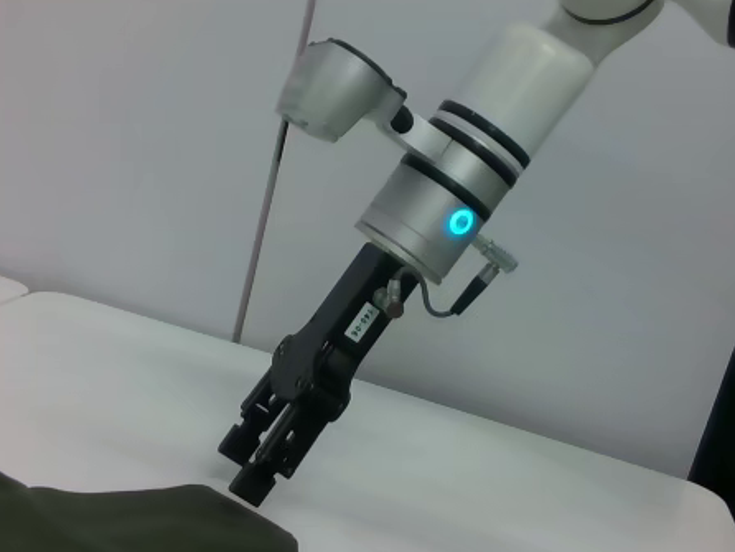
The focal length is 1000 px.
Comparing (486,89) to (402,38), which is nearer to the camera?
(486,89)

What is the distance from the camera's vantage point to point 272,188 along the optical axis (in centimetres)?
84.3

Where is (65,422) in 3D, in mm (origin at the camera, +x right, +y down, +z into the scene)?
(-189, 92, 619)

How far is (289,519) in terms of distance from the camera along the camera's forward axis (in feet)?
1.870

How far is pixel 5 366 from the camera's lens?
685mm

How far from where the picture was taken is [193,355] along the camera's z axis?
808 mm

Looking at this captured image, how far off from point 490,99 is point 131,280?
0.466m

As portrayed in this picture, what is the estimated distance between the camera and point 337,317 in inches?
20.40

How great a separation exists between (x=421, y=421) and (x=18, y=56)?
1.511 feet

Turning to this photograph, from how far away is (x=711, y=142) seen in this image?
2.600 feet

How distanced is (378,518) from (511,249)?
30.0 centimetres

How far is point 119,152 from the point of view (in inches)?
33.80

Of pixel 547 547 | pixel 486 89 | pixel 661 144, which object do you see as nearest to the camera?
pixel 486 89

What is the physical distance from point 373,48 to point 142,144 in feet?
0.698

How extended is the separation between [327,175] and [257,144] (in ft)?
0.210

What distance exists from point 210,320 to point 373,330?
0.376 meters

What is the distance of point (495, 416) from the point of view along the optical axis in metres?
0.849

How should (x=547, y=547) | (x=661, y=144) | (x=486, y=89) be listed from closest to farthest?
(x=486, y=89)
(x=547, y=547)
(x=661, y=144)

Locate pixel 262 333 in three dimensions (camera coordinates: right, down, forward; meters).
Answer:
(-0.091, 0.050, 0.866)

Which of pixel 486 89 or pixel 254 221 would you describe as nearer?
pixel 486 89

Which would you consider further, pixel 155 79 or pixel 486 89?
pixel 155 79

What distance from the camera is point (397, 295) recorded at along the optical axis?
520 mm

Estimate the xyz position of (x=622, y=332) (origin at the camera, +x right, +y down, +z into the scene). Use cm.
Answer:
(20.5, 4.6, 82.6)
